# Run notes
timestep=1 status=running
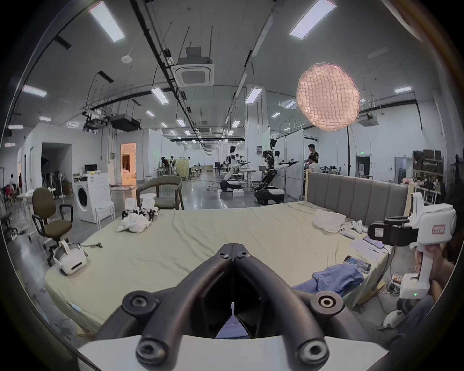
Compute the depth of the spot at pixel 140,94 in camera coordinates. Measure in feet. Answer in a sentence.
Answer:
The distance from the camera to the spot at pixel 140,94 comes out to 11.8 ft.
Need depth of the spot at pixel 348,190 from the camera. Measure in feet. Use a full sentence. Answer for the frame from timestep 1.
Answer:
The estimated depth of the spot at pixel 348,190 from the camera is 3.0 ft.
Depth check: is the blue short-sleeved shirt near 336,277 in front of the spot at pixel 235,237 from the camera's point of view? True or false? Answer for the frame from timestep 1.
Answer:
true
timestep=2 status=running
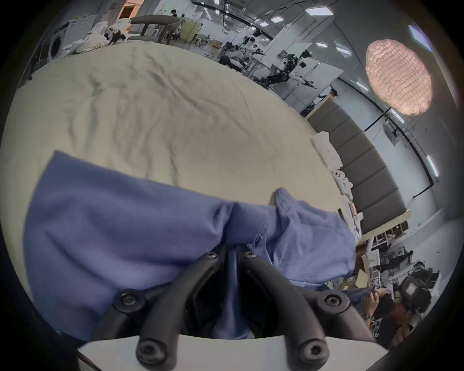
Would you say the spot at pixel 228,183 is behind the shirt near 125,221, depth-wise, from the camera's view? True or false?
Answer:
true
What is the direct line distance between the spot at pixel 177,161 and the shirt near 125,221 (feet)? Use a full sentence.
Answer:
The shirt near 125,221 lies at a distance from the spot at pixel 177,161 of about 0.3 ft.
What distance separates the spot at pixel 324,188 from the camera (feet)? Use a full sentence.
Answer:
The distance between the lens and the spot at pixel 324,188 is 1.3 ft.
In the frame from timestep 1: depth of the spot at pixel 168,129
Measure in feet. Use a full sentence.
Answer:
The distance from the camera to the spot at pixel 168,129 is 24.2 ft.
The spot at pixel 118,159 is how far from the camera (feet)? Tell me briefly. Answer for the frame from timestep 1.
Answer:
The spot at pixel 118,159 sits 18.6 ft from the camera.
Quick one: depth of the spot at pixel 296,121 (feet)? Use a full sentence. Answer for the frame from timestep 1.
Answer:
The estimated depth of the spot at pixel 296,121 from the camera is 27.6 ft.
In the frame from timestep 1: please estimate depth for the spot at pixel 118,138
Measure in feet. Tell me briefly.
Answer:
The depth of the spot at pixel 118,138 is 18.0 ft.
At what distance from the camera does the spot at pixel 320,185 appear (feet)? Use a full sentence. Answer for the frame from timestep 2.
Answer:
The distance from the camera to the spot at pixel 320,185 is 1.2 ft.
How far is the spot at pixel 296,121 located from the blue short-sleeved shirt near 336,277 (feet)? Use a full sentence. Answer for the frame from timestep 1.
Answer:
The direct distance between the spot at pixel 296,121 and the blue short-sleeved shirt near 336,277 works out to 33.9 ft.
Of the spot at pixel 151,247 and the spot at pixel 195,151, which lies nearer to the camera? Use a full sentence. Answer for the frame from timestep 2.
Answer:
In the depth comparison of the spot at pixel 151,247 and the spot at pixel 195,151, the closer one is the spot at pixel 151,247.
